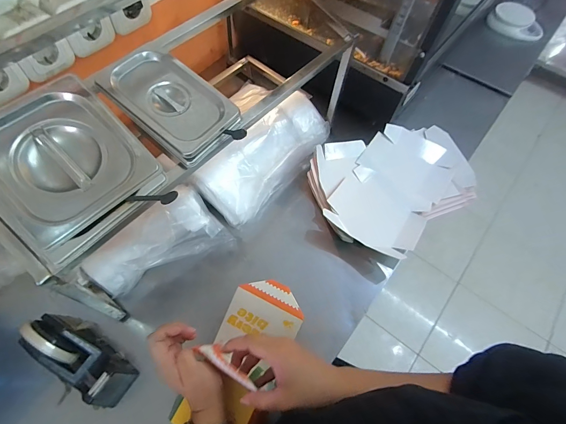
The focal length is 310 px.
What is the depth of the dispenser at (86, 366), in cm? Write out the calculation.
Edges: (26, 323), (119, 401)
True size ≈ 18.1 cm
Size in pixels = √((119 − 26)² + (401 − 323)²) = 121 px
Depth = focal length × true size ÷ size in pixels = 310 × 18.1 ÷ 121 = 46.4 cm
